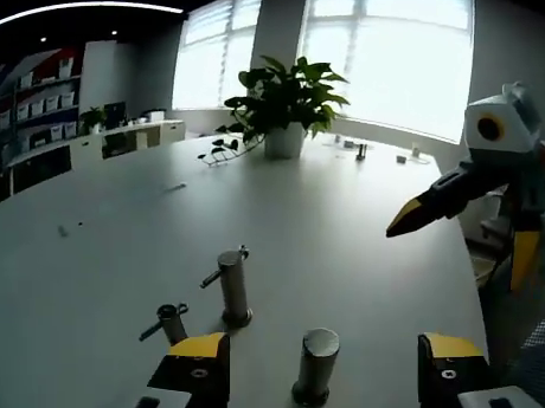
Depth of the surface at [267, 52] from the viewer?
Somewhere near 2.59 m.
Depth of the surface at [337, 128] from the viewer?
Somewhere near 2.41 m.
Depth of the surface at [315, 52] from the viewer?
Somewhere near 2.33 m.
